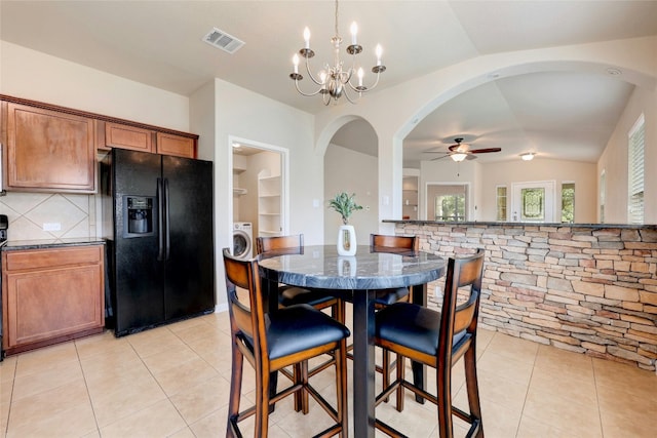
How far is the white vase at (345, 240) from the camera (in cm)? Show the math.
Endpoints: (347, 224), (347, 256)
Physical span ≈ 19.2 cm
Apparent span = 256 - 224 = 32 px
Focal length ≈ 290 px
Distance from the camera = focal length × physical span / apparent span = 290 × 19.2 / 32 = 174.0 cm
